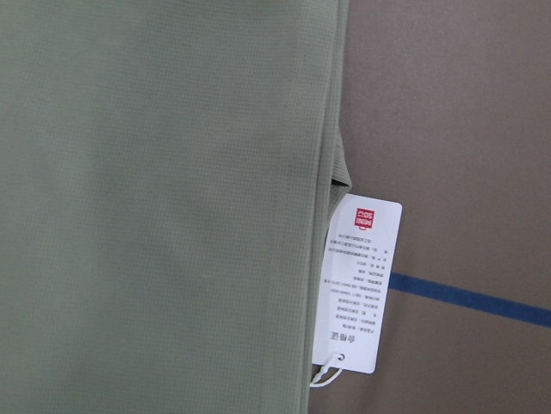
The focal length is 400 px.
Relative to the camera, the point at column 74, row 355 sits at a depth of 22.2 cm.
The z-distance from the camera to the point at column 83, row 252 is 22.7 cm.
Measured from the camera, the point at column 41, row 67 is 23.3 cm away.
In this image, the depth of the point at column 411, row 77 is roughly 24.5 cm.
